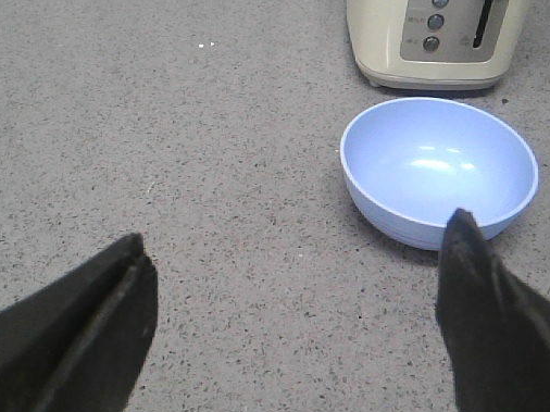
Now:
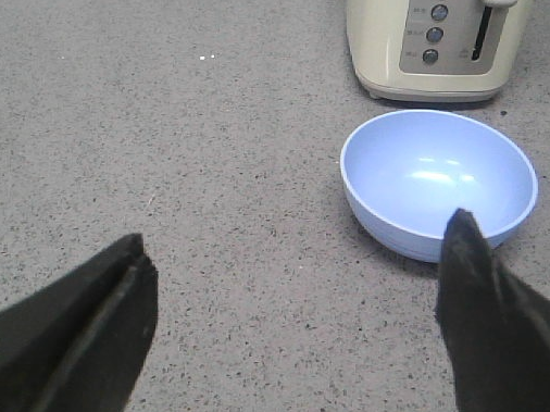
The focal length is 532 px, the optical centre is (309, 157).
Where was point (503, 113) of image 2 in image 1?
[504, 101]
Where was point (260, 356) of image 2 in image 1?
[260, 343]
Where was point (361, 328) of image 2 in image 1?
[360, 316]
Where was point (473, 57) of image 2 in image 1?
[474, 44]
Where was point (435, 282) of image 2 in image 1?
[435, 270]
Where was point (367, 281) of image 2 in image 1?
[367, 269]
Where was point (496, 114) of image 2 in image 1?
[497, 102]
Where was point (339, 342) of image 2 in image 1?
[339, 330]
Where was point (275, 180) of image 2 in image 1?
[275, 169]
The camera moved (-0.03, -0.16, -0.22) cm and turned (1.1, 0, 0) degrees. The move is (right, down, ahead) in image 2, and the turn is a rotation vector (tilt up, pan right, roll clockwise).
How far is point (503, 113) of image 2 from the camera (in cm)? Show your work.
Match in image 1: (504, 101)
Lens distortion: small
Without the rotation = (504, 101) rotated by (-1.1, 0, 0) degrees = (504, 111)
Parallax in y = 111 − 113 = -2 px, too small to triangulate
Depth ≈ 51.7 cm
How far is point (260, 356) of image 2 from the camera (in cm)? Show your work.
Match in image 1: (260, 343)
Lens distortion: small
Without the rotation = (260, 343) rotated by (-1.1, 0, 0) degrees = (260, 355)
Parallax in y = 355 − 356 = -1 px, too small to triangulate
Depth ≈ 32.2 cm
